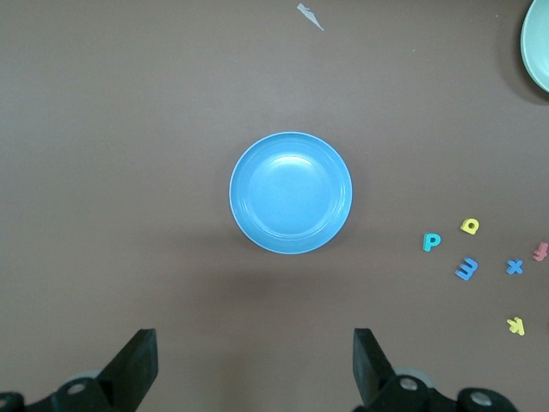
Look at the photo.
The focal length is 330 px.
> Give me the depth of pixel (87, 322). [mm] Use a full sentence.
Pixel (87, 322) appears at a camera distance of 588 mm.
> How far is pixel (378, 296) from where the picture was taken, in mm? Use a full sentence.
Pixel (378, 296) lies at roughly 585 mm from the camera.
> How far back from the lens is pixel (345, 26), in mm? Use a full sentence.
Along the camera's viewing axis, pixel (345, 26) is 525 mm out.
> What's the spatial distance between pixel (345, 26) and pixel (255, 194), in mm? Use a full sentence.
The vector from pixel (345, 26) to pixel (255, 194) has a length of 302 mm.
